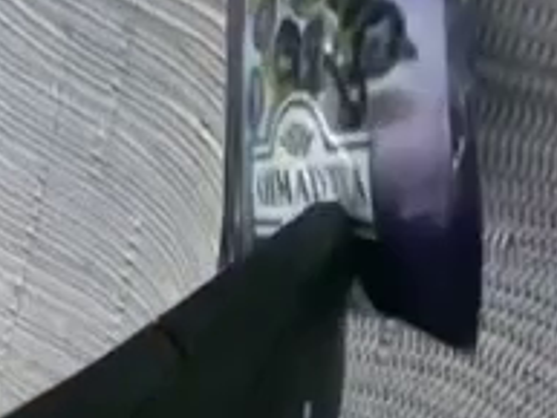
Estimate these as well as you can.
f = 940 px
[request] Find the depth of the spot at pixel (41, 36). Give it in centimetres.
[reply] 18.8 cm
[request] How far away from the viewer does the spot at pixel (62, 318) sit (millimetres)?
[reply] 209 mm
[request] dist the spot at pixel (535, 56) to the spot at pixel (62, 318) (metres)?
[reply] 0.132 m
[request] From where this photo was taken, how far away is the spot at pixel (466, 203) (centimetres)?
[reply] 11.4 cm
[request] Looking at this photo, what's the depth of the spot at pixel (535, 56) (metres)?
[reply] 0.107 m
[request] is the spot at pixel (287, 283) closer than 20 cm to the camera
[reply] yes
